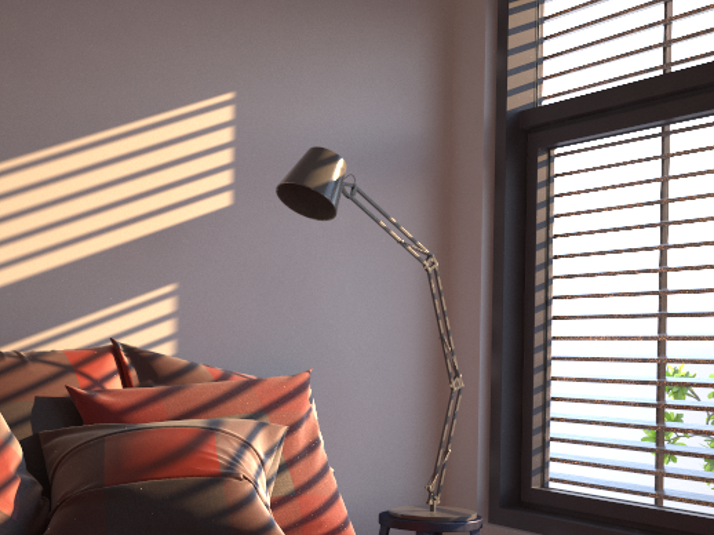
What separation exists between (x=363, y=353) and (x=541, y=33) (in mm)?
1281

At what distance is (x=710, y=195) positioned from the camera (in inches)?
146

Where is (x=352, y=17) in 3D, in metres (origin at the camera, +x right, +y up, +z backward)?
(-0.02, 0.87, -4.35)

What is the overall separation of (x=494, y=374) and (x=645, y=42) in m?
1.21

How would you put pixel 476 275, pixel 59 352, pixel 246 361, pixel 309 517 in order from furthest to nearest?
pixel 476 275 → pixel 246 361 → pixel 59 352 → pixel 309 517

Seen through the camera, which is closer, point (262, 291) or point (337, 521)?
point (337, 521)

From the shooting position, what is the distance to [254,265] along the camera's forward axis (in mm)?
4098

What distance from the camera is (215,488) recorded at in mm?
2807

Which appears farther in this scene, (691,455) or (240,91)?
(240,91)

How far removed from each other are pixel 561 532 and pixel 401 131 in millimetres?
1504

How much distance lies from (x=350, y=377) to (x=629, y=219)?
3.49ft

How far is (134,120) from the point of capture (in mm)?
3902

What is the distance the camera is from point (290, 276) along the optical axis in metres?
4.17

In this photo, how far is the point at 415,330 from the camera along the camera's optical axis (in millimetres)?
4423

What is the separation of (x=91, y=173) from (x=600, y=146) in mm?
1658

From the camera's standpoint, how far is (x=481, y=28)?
14.5 feet

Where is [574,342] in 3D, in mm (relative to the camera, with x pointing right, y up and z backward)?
(726, -256, -4180)

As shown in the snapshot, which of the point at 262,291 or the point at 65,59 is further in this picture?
the point at 262,291

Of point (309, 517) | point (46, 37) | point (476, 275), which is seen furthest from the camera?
point (476, 275)

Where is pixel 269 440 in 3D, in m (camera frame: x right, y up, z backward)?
(-0.23, -0.46, -3.22)

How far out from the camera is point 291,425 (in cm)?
338

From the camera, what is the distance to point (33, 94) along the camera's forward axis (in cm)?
374

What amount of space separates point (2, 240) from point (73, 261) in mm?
235
